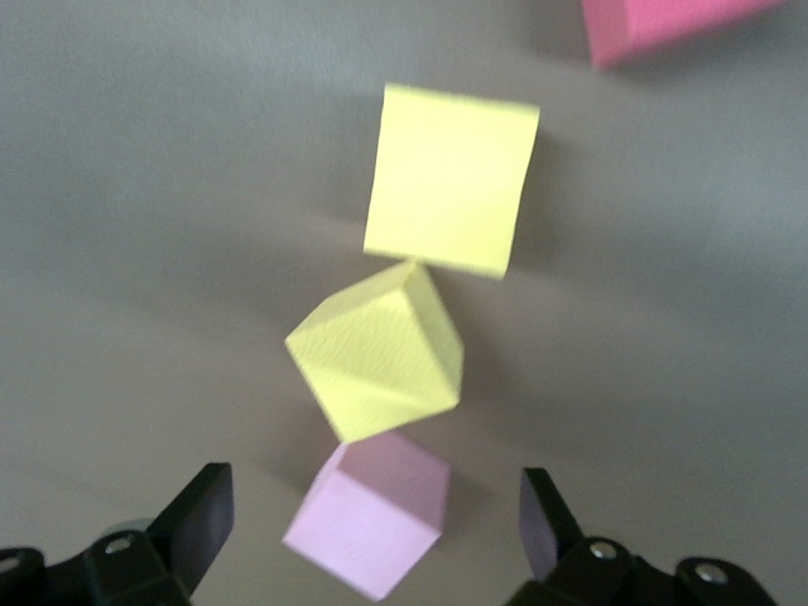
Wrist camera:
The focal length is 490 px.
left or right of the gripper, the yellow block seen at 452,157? Right.
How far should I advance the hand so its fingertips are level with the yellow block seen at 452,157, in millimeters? Approximately 36 mm.
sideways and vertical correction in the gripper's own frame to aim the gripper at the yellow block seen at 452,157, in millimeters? 28 mm right, 118 mm up.
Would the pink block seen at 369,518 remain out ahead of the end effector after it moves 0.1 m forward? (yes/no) No.
